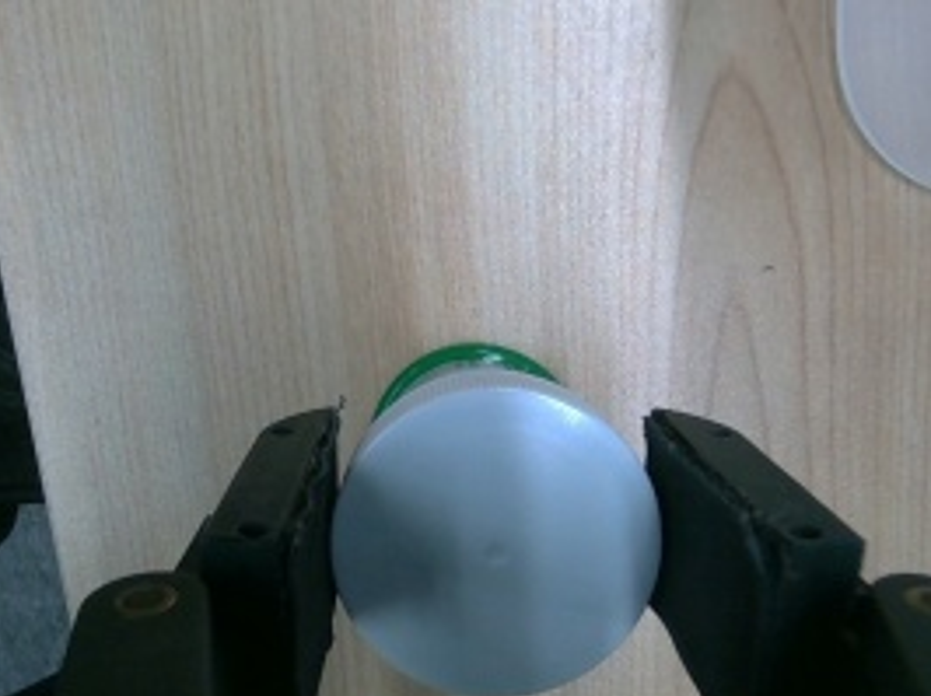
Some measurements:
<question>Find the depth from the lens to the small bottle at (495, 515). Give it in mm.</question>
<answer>87 mm</answer>
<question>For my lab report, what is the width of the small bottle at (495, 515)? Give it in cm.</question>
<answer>3.8 cm</answer>
